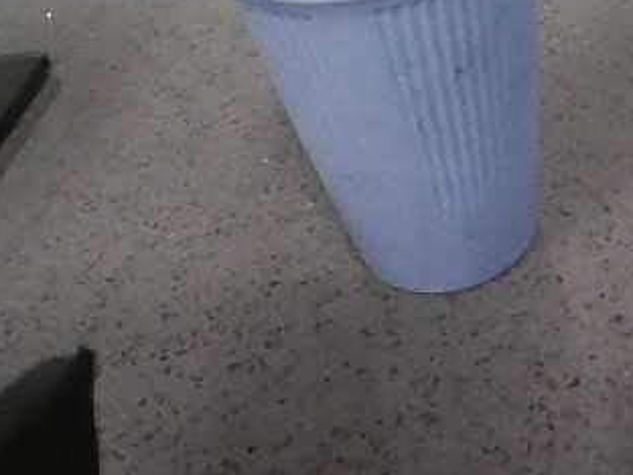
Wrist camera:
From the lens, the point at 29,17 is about 500 millimetres away.
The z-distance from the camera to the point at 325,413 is 267 millimetres.
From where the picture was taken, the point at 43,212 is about 373 millimetres away.
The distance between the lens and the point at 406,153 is 242 millimetres.
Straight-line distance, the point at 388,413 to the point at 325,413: 17 millimetres.
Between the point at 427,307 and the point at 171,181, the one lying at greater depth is the point at 171,181.
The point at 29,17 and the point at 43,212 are 166 millimetres apart.
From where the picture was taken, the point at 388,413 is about 261 millimetres away.
